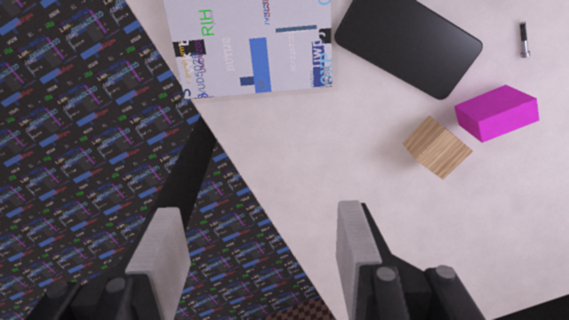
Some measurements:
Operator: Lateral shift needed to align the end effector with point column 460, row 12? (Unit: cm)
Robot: right: 20.8
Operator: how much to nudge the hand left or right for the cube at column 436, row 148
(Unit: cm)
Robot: right: 19.1
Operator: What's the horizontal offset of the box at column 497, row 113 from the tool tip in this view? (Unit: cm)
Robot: right: 24.6
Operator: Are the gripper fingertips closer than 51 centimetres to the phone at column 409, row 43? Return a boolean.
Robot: true
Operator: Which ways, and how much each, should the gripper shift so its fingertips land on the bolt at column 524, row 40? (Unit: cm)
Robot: right: 28.5, up: 2.1, forward: 30.6
